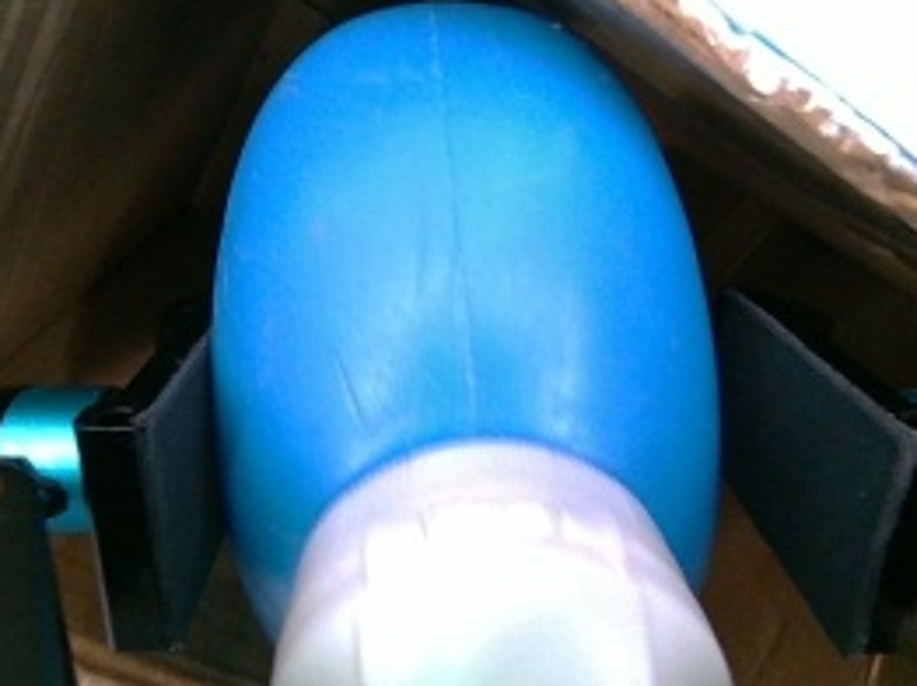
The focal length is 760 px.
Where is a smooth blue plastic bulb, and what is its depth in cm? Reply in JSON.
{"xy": [460, 295], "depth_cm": 7.5}
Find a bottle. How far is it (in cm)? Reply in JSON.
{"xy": [463, 358], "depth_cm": 7.3}
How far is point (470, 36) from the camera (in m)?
0.089
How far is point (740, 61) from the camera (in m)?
0.068
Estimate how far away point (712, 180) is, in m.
0.222
